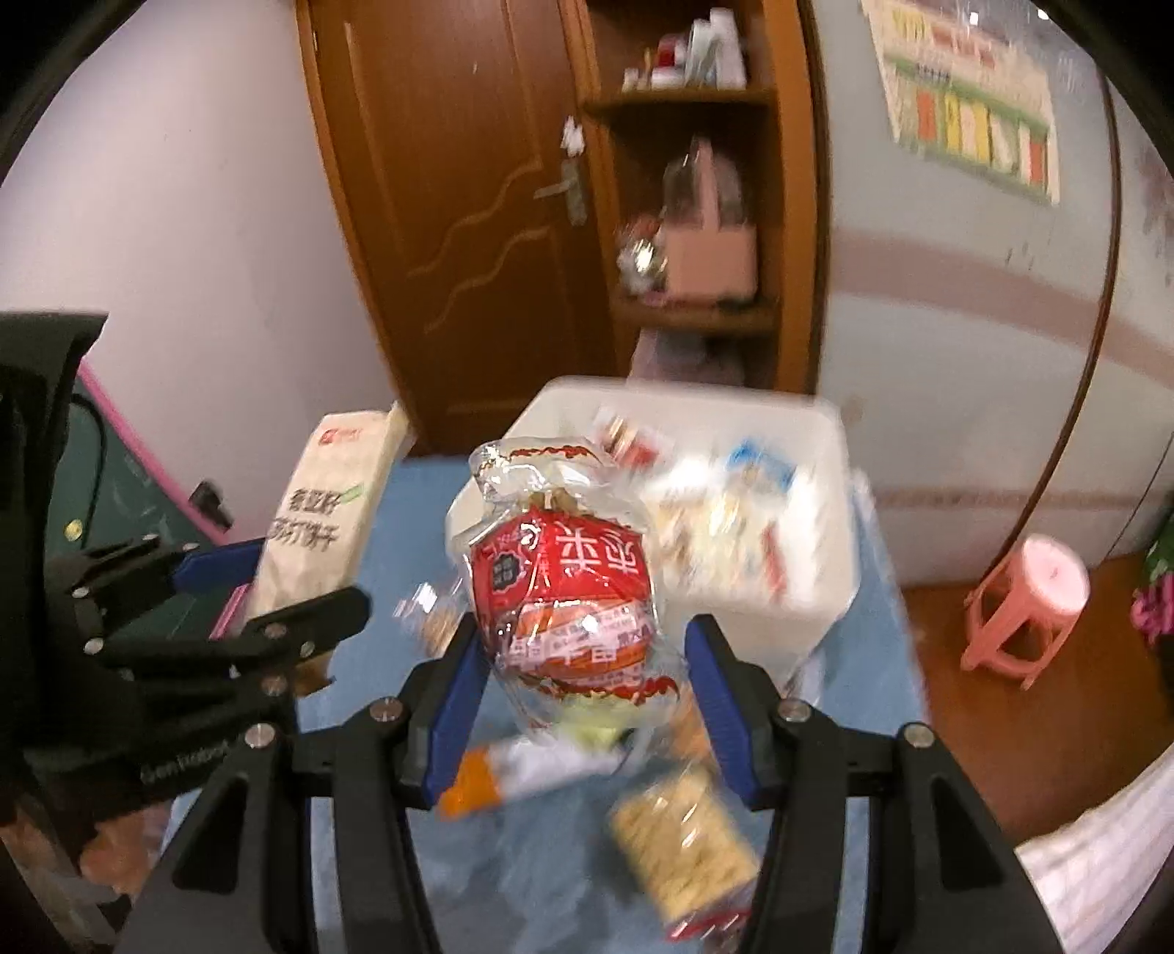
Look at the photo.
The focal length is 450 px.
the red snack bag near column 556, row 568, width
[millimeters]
Best guess: 46 millimeters.
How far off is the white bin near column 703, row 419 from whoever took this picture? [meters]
Around 0.460 meters.
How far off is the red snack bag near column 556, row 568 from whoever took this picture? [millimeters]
About 106 millimeters from the camera.
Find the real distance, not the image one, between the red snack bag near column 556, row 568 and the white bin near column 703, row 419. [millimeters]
About 392 millimeters.
